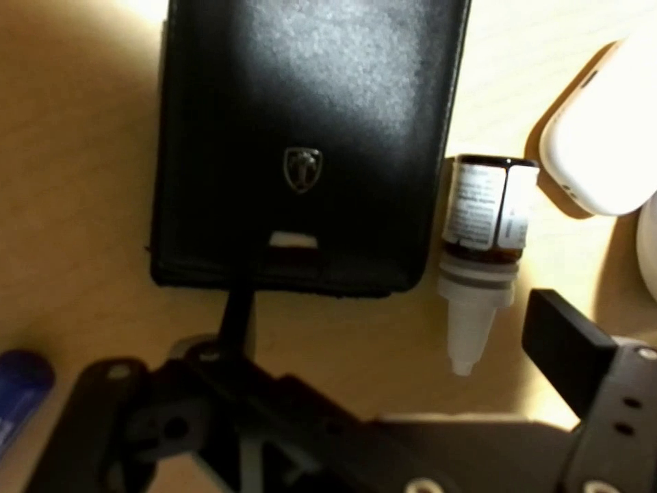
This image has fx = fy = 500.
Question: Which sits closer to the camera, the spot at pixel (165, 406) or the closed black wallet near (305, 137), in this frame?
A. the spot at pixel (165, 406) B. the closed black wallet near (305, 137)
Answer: A.

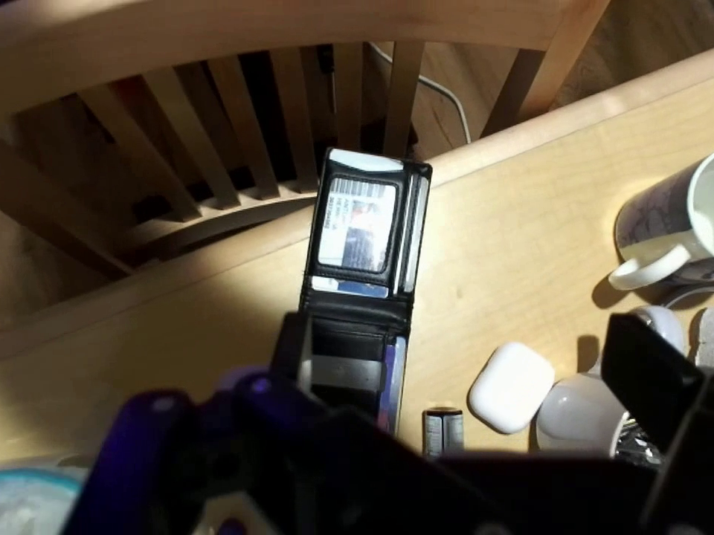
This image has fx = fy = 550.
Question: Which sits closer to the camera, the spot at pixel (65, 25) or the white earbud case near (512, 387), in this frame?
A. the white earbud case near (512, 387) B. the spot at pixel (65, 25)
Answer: B.

